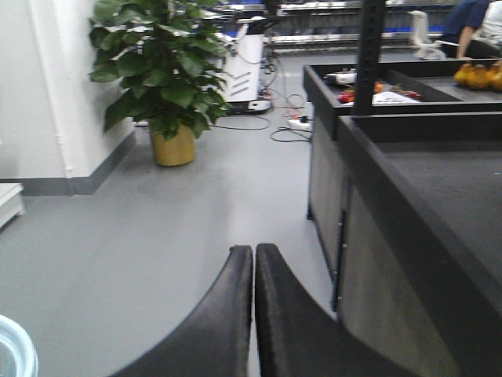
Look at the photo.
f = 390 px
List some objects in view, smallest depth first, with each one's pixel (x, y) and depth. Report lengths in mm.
- black tray: [431, 184]; 820 mm
- black tray: [434, 80]; 1692 mm

